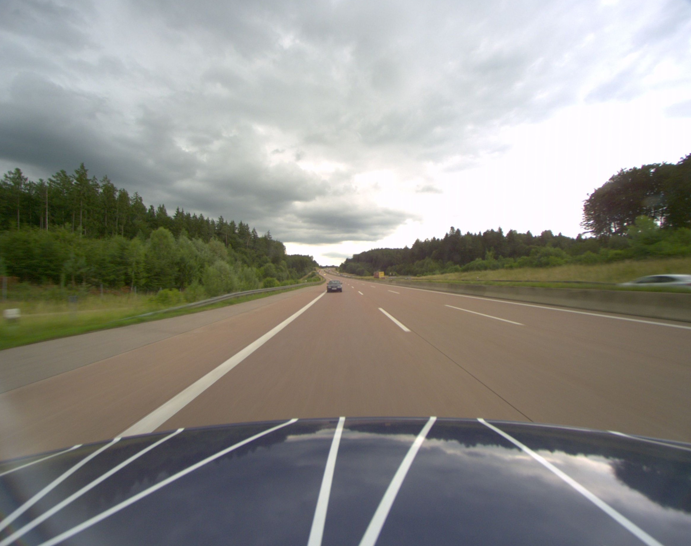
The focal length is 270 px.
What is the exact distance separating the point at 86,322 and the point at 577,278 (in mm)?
49622

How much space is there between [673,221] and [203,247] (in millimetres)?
115395

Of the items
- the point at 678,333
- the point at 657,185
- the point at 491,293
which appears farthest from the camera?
the point at 657,185

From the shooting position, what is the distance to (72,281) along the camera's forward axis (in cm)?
3191

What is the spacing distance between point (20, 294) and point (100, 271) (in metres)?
10.8

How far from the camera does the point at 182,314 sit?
44.4ft

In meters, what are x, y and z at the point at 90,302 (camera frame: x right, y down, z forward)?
(-25.46, 2.92, 26.48)

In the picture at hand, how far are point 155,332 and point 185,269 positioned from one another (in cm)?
4670

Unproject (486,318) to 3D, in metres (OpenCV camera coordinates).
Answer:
(5.39, 1.75, 10.29)

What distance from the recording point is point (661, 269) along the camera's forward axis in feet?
98.5

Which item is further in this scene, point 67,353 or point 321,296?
point 321,296

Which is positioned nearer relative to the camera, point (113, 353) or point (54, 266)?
point (113, 353)

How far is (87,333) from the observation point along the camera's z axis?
29.4 ft

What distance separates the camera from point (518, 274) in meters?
52.8

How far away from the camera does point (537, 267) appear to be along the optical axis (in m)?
53.3

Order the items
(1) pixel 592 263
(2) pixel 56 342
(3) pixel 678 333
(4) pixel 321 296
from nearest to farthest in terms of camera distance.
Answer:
(3) pixel 678 333 → (2) pixel 56 342 → (4) pixel 321 296 → (1) pixel 592 263

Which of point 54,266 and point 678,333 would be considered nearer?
point 678,333

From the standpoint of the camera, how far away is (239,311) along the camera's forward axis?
14.7m

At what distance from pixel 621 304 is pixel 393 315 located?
815 centimetres

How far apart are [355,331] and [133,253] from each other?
41.9 metres

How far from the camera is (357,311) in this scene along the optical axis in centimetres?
1309

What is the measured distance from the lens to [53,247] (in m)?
29.3

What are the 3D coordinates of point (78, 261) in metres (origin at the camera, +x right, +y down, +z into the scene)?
(-33.54, -1.43, 33.47)
